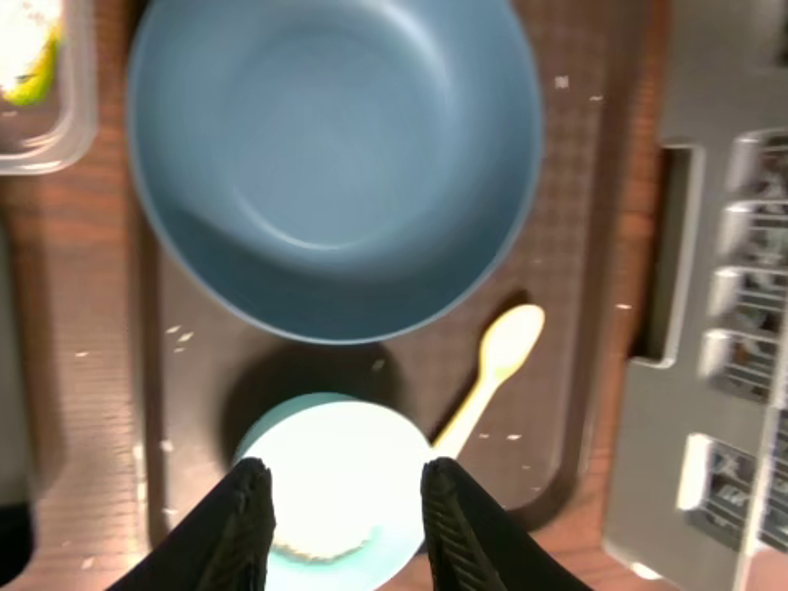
> If this photo were rotated a quarter turn anticlockwise, which part would the brown serving tray at pixel (215, 378) end up in, bottom or top?
bottom
> After exchanging the two side halves of this picture, would the right half contain the part of the brown serving tray at pixel (215, 378)?
yes
